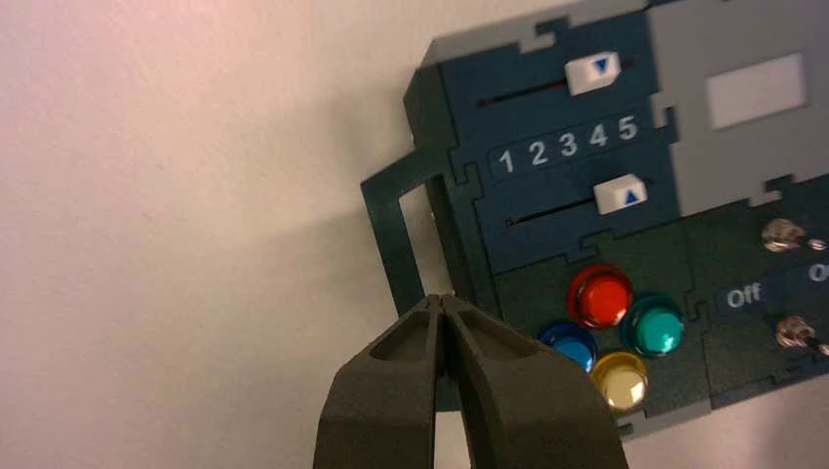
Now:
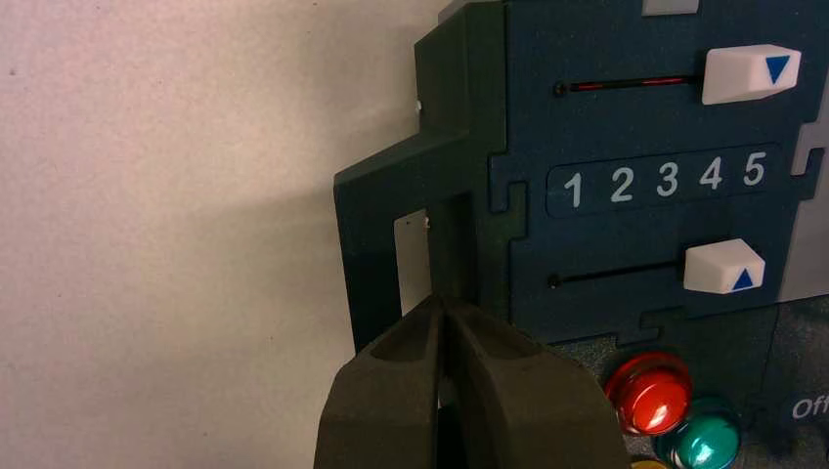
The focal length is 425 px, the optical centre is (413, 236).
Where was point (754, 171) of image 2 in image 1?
[627, 129]
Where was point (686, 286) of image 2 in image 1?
[601, 212]
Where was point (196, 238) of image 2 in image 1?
[276, 256]
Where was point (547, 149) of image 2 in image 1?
[483, 140]
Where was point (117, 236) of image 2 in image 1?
[226, 262]
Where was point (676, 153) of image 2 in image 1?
[567, 127]
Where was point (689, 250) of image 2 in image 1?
[595, 187]
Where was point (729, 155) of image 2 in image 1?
[606, 122]
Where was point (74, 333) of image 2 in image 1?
[202, 336]
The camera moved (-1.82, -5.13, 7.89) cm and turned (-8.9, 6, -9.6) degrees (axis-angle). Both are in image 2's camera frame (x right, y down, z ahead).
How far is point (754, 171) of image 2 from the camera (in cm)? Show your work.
Match in image 1: (627, 129)
Lens distortion: small
Corrected for the turn = (627, 129) rotated by (8.9, -6, 9.6) degrees = (602, 97)
Disparity in x = 602 − 754 = -152 px
Pixels from centre = 602 − 413 = 189 px
Depth = (focal length × move right − pixels from centre × move ahead) / disparity = (425 × (-1.82) − 189 × 7.89) / (-152) = (-773.5 − 1491.21) / (-152) = -2264.71 / (-152) = 14.9 cm
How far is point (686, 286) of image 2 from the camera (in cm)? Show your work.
Match in image 1: (601, 212)
Lens distortion: small
Corrected for the turn = (601, 212) rotated by (8.9, -6, 9.6) degrees = (559, 175)
Disparity in x = 559 − 686 = -127 px
Pixels from centre = 559 − 413 = 146 px
Depth = (focal length × move right − pixels from centre × move ahead) / disparity = (425 × (-1.82) − 146 × 7.89) / (-127) = (-773.5 − 1151.94) / (-127) = -1925.44 / (-127) = 15.2 cm
